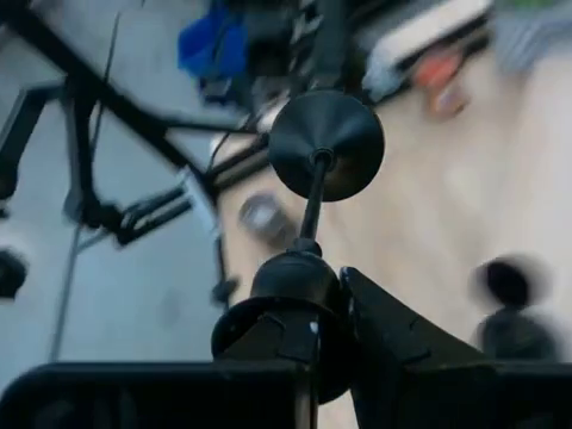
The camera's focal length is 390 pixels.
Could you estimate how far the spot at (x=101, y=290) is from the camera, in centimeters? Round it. 236 cm
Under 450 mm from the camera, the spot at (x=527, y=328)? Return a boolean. True
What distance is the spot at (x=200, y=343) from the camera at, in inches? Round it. 71 in
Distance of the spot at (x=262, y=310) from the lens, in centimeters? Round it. 8 cm
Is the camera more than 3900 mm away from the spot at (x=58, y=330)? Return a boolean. False
